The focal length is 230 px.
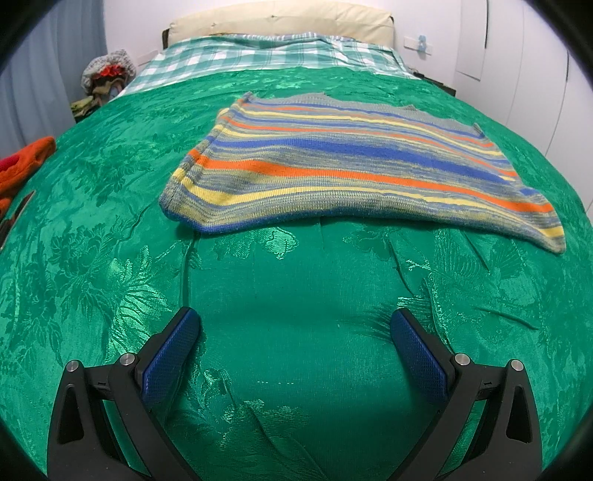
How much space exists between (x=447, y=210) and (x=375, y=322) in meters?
0.100

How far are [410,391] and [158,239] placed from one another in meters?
0.164

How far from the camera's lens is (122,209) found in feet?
0.493

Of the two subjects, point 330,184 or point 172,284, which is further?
point 330,184

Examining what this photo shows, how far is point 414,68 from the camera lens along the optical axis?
3.985 feet

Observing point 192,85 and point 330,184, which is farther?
point 192,85

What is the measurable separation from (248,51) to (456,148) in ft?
4.278

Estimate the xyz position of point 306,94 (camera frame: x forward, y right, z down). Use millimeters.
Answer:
(290, 22, -228)

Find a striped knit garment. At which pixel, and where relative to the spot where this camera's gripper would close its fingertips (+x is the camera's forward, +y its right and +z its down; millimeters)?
[345,167], offset (31, 41, -94)

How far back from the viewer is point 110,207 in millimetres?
152

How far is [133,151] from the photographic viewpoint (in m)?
0.217

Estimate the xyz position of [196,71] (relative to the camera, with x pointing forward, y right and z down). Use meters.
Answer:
(0.903, -0.526, -0.963)

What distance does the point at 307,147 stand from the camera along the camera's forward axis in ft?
0.540

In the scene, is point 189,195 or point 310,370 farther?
point 189,195

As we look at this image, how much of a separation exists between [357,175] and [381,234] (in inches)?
2.07

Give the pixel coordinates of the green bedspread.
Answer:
(288, 295)

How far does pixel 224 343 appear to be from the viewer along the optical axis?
0.092 metres

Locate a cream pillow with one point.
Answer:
(282, 19)

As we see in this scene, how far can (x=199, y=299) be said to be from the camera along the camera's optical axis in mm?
106

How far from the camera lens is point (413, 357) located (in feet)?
0.245

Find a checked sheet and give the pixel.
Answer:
(267, 54)
